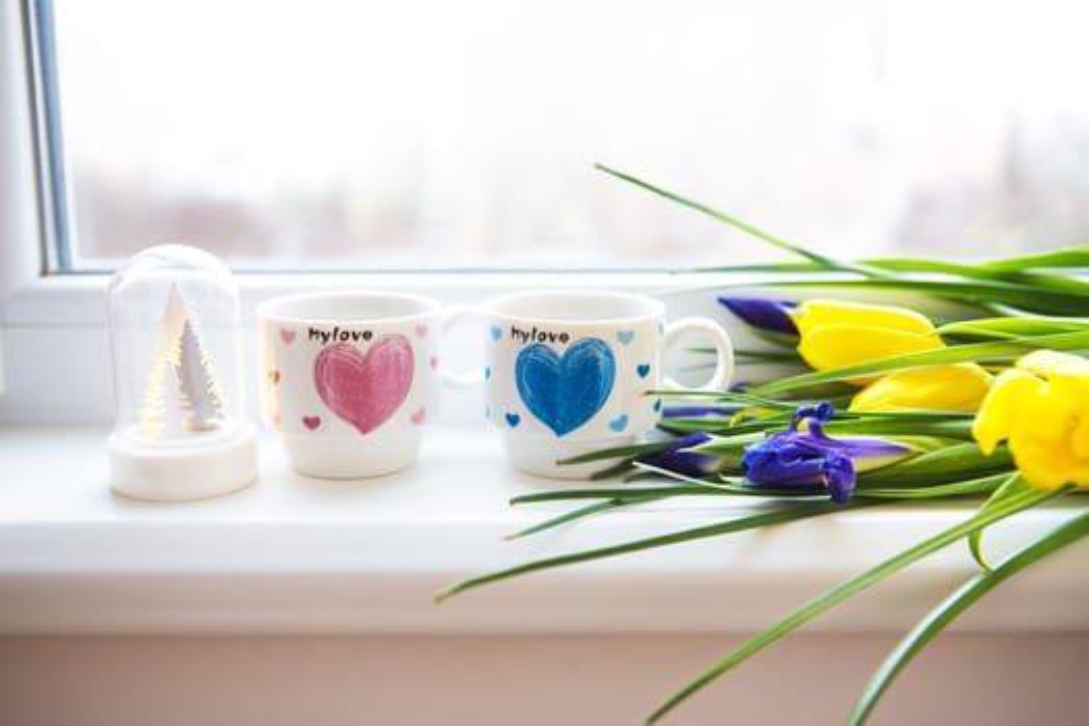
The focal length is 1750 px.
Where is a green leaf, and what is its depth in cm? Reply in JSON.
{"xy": [656, 542], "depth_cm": 68.8}
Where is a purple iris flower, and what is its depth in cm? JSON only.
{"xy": [812, 457], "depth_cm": 71.5}
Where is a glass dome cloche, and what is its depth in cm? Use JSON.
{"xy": [177, 378], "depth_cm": 79.3}
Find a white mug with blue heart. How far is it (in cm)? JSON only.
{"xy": [581, 372], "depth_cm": 75.8}
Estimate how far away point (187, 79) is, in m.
0.888
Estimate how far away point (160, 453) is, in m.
0.754
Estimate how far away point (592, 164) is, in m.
0.910
